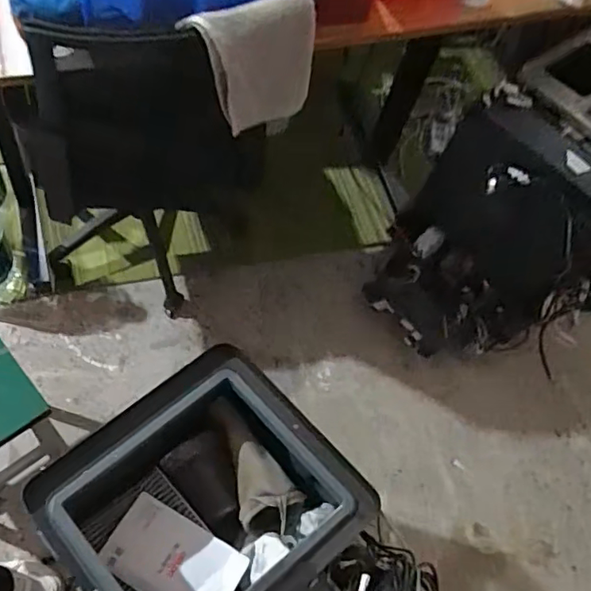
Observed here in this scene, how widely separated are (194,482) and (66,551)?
0.278 metres

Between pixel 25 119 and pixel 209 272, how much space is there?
0.695 metres

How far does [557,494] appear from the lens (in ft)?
4.891

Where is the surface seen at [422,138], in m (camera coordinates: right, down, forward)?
(0.369, -0.480, 2.029)

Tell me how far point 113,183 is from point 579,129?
929 mm

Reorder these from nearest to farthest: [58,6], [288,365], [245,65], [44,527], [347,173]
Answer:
[44,527] → [245,65] → [58,6] → [288,365] → [347,173]

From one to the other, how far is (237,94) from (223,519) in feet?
2.195

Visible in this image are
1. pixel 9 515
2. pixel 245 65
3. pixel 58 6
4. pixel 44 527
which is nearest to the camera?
pixel 44 527

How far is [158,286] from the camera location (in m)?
1.585

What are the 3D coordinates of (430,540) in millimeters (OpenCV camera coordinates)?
(309, 591, 1349)

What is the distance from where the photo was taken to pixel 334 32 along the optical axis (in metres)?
1.138

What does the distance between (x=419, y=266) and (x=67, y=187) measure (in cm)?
91.9

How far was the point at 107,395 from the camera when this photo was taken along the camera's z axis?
1385 millimetres

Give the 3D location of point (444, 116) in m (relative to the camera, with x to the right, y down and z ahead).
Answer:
(0.423, -0.531, 1.987)

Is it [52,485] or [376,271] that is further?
[376,271]

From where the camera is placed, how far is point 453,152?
4.673 ft

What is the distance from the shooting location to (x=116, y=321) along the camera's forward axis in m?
1.498

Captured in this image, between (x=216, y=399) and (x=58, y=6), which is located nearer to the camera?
(x=216, y=399)

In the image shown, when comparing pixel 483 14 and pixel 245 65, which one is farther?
pixel 483 14

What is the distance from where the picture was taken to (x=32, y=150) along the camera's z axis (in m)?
1.195

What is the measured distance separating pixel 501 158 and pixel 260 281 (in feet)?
2.126

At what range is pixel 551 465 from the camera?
1527 millimetres

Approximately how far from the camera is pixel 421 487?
1411 millimetres
